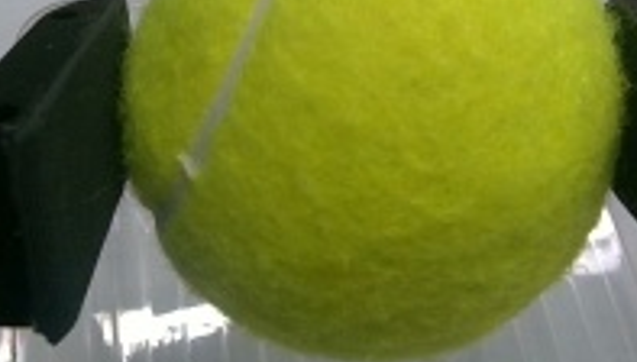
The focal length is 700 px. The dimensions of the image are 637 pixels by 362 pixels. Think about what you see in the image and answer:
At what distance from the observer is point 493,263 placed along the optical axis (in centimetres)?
8.5

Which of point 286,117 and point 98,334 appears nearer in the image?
point 286,117

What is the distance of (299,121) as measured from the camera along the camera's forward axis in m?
0.08

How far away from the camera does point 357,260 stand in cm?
8.3

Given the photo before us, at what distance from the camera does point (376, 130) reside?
0.08 meters

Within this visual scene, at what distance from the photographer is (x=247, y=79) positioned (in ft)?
0.27

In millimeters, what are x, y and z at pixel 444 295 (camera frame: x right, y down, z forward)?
(15, 14, 86)

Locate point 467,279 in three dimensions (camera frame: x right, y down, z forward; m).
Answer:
(0.018, 0.012, 0.085)

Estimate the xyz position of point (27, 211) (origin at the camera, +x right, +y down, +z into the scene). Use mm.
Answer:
(-32, 3, 78)

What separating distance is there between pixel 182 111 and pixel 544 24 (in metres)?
0.04

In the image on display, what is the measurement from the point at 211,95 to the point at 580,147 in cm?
4.5

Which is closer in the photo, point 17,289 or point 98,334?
point 17,289

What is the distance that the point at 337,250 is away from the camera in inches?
3.24

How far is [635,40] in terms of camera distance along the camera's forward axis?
9.6 cm

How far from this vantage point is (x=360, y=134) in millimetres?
78

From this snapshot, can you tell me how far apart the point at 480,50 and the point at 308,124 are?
0.83 inches

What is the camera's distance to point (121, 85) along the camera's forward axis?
0.10m

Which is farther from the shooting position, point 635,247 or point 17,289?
point 635,247

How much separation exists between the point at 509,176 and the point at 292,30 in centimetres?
3.0

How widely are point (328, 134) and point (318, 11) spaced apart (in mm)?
14
